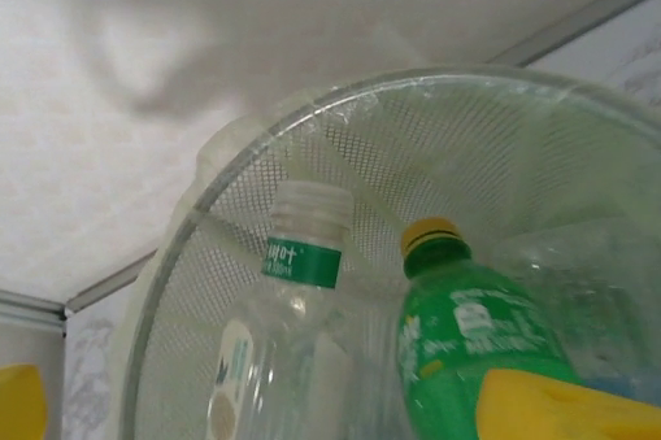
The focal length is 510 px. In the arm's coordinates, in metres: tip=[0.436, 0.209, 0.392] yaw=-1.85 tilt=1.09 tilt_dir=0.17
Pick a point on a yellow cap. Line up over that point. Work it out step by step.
Yellow cap: pixel (427, 229)
Going straight down, the gripper lands at: (459, 428)
Gap right in the picture ≈ -0.020 m
Gap up in the picture ≈ 0.094 m
Picture right, in the arm's axes = (cos(yaw), sin(yaw)) = (cos(-1.85), sin(-1.85)) = (-0.276, -0.961)
Picture up, in the arm's axes = (-sin(yaw), cos(yaw)) = (0.961, -0.276)
Move = gap right × picture right + gap up × picture up = -0.020 × (-0.276, -0.961) + 0.094 × (0.961, -0.276) = (0.096, -0.007) m
New position = tip + move = (0.436, 0.209) + (0.096, -0.007) = (0.532, 0.202) m
Distance to move = √(0.096² + (-0.007)²) = 0.096 m
Already lined up (within 0.02 m)? 0.096 ≥ 0.02, so no
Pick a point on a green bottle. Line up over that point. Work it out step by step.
Green bottle: pixel (470, 322)
Going straight down, the gripper lands at: (459, 428)
Gap right in the picture ≈ 0.006 m
Gap up in the picture ≈ 0.035 m
Picture right, in the arm's axes = (cos(yaw), sin(yaw)) = (cos(-1.85), sin(-1.85)) = (-0.276, -0.961)
Picture up, in the arm's axes = (-sin(yaw), cos(yaw)) = (0.961, -0.276)
Move = gap right × picture right + gap up × picture up = 0.006 × (-0.276, -0.961) + 0.035 × (0.961, -0.276) = (0.032, -0.015) m
New position = tip + move = (0.436, 0.209) + (0.032, -0.015) = (0.468, 0.194) m
Distance to move = √(0.032² + (-0.015)²) = 0.035 m
Already lined up (within 0.02 m)? 0.035 ≥ 0.02, so no
